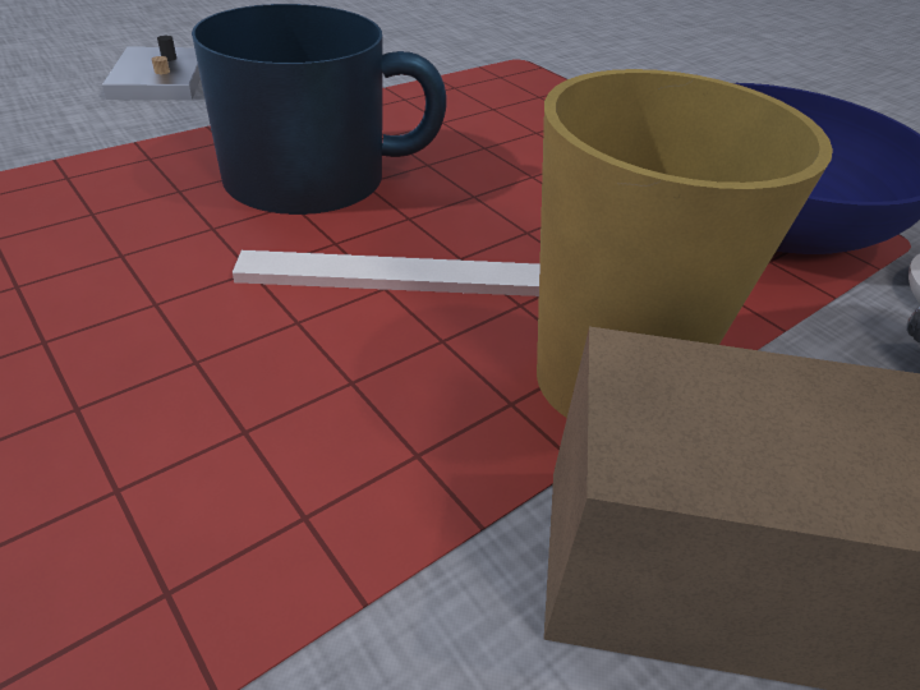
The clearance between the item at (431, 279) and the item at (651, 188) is 2 centimetres.
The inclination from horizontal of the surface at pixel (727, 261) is 83 deg.
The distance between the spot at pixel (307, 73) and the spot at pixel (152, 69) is 19 centimetres.
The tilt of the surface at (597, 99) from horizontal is 83 deg.
